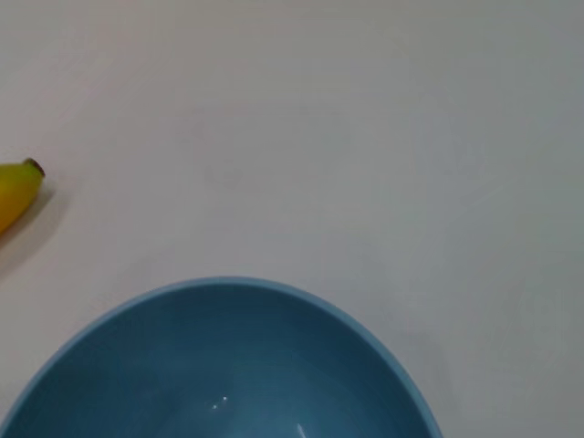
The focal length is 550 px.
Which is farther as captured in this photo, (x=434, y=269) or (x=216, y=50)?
(x=216, y=50)

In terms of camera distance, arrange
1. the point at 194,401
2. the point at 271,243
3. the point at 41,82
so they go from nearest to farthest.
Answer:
1. the point at 194,401
2. the point at 271,243
3. the point at 41,82

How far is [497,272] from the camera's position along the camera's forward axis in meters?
0.286

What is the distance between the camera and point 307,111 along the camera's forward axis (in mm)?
347

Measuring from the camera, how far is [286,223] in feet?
0.998

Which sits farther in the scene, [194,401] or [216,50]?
[216,50]

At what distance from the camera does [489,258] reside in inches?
11.43

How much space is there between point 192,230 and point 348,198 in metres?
0.089

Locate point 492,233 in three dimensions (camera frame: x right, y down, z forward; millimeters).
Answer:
(104, 7, 298)

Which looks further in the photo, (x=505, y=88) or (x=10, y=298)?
(x=505, y=88)

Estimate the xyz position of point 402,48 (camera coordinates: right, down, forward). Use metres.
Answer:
(0.070, -0.115, 0.374)

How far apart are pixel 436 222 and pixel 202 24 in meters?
0.218

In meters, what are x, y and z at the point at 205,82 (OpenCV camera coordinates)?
(-0.060, -0.090, 0.361)

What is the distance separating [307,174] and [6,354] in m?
0.180

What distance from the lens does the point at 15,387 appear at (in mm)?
261

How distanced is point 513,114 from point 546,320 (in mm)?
133

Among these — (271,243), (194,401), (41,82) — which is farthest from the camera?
(41,82)

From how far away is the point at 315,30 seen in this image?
0.385 meters

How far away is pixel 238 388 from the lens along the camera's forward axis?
242 mm

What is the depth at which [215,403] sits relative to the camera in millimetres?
244

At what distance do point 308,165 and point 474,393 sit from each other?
0.495ft

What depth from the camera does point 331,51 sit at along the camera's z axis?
1.227 ft

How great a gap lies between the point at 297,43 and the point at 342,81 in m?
0.047
